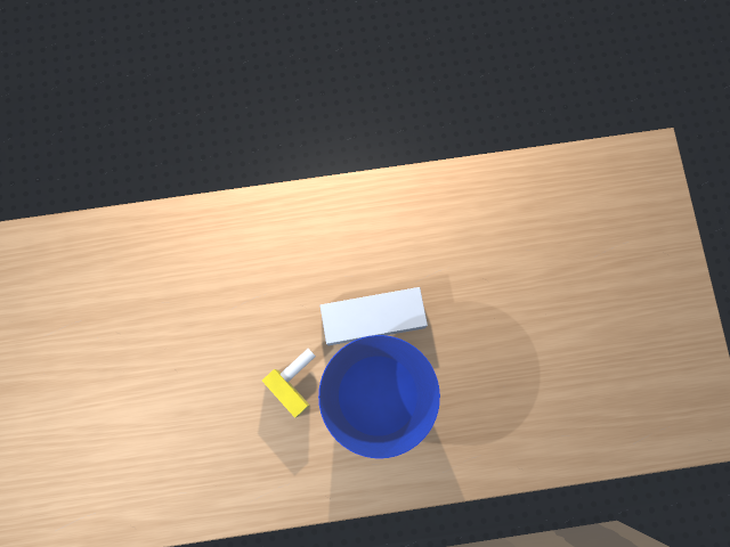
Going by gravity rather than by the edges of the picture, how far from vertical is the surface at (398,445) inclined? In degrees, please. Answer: 11
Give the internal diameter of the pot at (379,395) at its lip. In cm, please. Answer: 19.2
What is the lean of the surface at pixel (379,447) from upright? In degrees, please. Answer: 11
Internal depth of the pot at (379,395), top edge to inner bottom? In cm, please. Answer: 13.0
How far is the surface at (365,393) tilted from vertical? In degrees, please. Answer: 90
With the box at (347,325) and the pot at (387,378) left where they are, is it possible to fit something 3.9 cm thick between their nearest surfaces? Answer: No.
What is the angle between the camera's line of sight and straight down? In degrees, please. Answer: 10
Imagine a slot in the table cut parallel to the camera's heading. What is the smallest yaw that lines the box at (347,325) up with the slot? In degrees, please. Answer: 80
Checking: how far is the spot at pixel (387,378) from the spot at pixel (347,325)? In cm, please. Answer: 12.6
